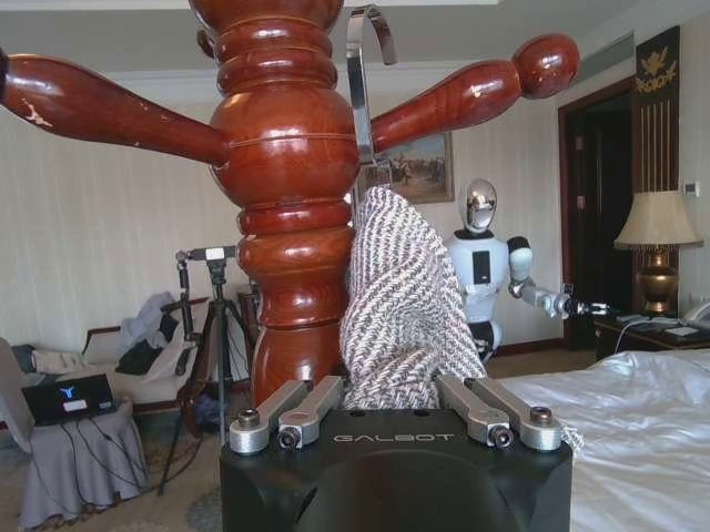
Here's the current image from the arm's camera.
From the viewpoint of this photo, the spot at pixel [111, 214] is 331 centimetres away.
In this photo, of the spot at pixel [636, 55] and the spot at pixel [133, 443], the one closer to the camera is the spot at pixel [133, 443].
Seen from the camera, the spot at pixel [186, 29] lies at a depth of 258 centimetres.
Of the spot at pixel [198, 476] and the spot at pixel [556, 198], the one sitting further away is the spot at pixel [556, 198].
